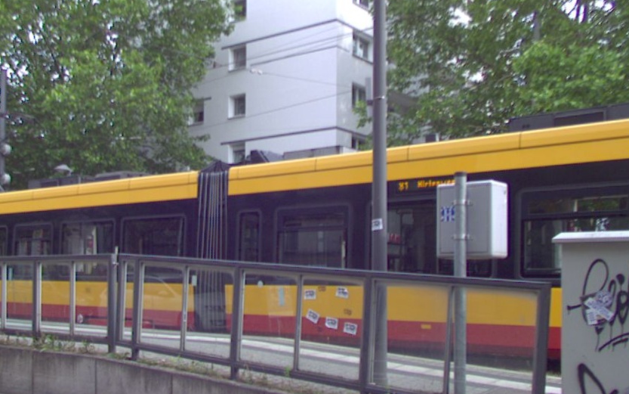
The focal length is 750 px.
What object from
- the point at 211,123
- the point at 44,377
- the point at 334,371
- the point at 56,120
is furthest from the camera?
the point at 211,123

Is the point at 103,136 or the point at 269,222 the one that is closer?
the point at 269,222

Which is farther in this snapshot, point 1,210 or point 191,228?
point 1,210

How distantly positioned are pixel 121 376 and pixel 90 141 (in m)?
31.7

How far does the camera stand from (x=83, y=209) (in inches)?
634

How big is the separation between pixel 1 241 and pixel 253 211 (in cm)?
1167

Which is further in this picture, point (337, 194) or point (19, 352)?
point (337, 194)

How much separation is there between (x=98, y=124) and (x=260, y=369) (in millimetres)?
30266

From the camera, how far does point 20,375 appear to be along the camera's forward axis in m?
7.38

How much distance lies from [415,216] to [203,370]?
848cm

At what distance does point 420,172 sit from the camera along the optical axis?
461 inches

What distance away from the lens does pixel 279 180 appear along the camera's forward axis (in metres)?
13.1

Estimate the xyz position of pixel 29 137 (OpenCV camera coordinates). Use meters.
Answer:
(-15.73, -3.27, 40.39)

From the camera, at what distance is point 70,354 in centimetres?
709

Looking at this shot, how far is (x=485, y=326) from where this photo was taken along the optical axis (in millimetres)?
10935

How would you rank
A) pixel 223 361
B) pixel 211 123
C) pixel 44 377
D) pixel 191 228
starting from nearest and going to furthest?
pixel 223 361 → pixel 44 377 → pixel 191 228 → pixel 211 123

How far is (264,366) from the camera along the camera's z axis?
585 centimetres

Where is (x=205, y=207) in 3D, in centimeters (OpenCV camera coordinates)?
(-205, 19, 1397)

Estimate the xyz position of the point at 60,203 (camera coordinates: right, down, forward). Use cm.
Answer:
(-568, 11, 1640)

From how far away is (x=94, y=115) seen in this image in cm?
3531

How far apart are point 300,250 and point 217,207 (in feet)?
7.47

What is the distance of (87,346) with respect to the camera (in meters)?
7.59

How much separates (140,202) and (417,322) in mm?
6376
